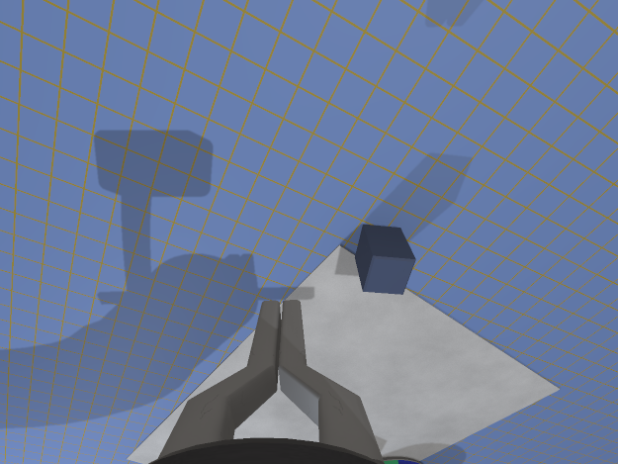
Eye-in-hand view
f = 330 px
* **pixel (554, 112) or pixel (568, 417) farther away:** Pixel (568, 417)
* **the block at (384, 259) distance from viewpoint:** 17 centimetres
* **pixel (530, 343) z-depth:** 26 centimetres
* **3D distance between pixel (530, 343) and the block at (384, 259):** 18 centimetres
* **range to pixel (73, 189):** 18 centimetres
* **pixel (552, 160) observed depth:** 18 centimetres
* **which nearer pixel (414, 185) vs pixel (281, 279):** Pixel (414, 185)
